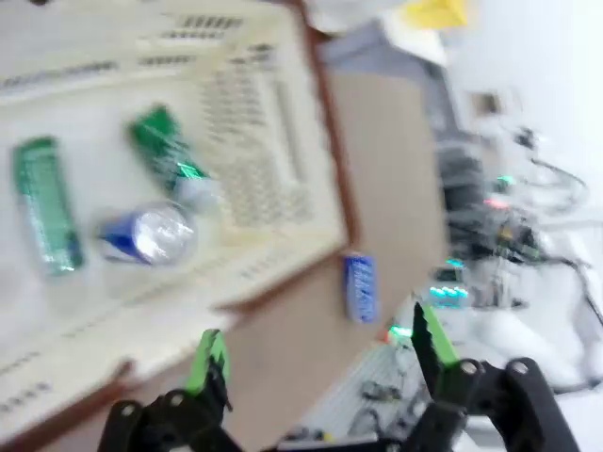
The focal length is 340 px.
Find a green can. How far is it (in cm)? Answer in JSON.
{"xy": [40, 184], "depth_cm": 23.8}
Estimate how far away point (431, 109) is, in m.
3.48
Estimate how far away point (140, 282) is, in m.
0.35
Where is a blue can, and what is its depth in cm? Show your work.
Position in the image: (363, 310)
Opposite edges: (345, 289), (375, 286)
Apparent span = sqrt((375 - 345)^2 + (289 - 286)^2) = 30 px
Physical span ≈ 5.8 cm
Distance from the camera = focal length * physical span / apparent span = 340 * 5.8 / 30 = 65.7 cm
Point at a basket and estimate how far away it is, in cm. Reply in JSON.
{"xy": [87, 63], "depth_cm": 24.5}
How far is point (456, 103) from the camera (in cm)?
379.8
